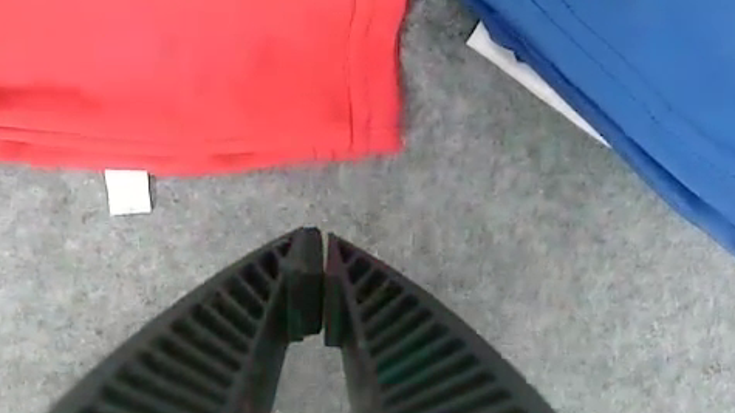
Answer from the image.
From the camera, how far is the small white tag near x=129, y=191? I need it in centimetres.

The camera is 24.4 centimetres from the small white tag near x=129, y=191.

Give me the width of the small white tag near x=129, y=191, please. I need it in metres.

About 0.016 metres across.

